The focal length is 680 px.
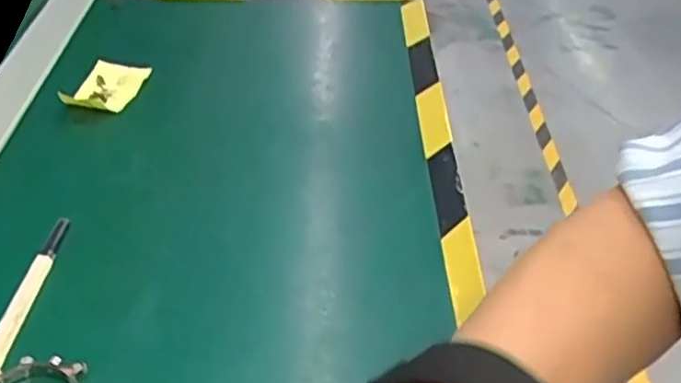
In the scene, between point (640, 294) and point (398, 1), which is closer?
point (640, 294)

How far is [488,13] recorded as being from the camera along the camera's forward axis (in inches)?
95.16

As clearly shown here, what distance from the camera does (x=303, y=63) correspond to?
663 millimetres

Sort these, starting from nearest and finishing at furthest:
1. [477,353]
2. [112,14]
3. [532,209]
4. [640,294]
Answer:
[477,353]
[640,294]
[112,14]
[532,209]

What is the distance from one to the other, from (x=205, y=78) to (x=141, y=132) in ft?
0.266

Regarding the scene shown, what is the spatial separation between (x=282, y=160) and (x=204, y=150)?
7.8cm

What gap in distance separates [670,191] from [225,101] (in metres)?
0.482

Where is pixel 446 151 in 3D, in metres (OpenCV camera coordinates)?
(0.072, -0.027, 0.462)

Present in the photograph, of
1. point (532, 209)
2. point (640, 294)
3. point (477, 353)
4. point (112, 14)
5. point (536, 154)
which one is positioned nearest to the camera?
point (477, 353)

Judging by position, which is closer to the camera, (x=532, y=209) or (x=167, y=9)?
(x=167, y=9)

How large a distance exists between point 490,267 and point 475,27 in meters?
1.253

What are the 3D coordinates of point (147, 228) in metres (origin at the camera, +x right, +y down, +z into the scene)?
(-0.189, 0.036, 0.664)

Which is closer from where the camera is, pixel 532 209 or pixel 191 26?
pixel 191 26

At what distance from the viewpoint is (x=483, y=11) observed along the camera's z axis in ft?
8.038

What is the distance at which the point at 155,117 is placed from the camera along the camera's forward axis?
0.664m

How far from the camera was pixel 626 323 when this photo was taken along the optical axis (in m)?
0.273

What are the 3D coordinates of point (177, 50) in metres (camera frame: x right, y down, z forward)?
(-0.159, -0.137, 0.660)

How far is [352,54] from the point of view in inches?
25.46

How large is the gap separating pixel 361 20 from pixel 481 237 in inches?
36.49

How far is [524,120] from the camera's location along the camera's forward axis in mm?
1842

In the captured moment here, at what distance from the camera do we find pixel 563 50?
230.8 cm

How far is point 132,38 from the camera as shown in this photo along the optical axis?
0.641 meters
